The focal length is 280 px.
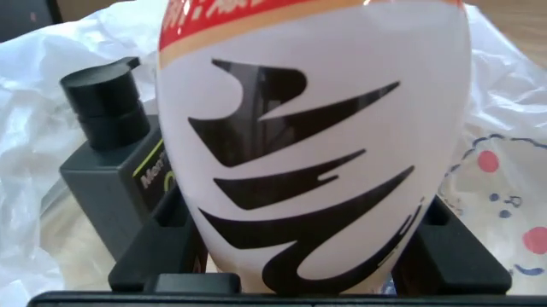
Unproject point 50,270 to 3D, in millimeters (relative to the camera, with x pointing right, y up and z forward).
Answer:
(-132, -70, 166)

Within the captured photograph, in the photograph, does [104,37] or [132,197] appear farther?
[104,37]

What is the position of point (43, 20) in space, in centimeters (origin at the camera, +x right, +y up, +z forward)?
(-25.0, 14.5, 30.4)

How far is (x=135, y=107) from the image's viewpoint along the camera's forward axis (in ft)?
0.494

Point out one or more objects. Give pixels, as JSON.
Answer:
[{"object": "drink bottle", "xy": [307, 146]}]

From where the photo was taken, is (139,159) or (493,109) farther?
(139,159)

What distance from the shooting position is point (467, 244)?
73 millimetres

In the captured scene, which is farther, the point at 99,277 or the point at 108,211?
the point at 99,277

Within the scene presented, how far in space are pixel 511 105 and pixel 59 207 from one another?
0.814 ft

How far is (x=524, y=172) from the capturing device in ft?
0.355

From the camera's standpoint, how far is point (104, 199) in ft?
0.455

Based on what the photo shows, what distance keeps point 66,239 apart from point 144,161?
0.083 m

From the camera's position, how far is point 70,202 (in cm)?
18.2

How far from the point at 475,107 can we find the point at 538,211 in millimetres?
47

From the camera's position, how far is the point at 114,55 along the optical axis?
0.614ft

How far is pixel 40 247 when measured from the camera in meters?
0.166

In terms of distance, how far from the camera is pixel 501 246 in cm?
10.8
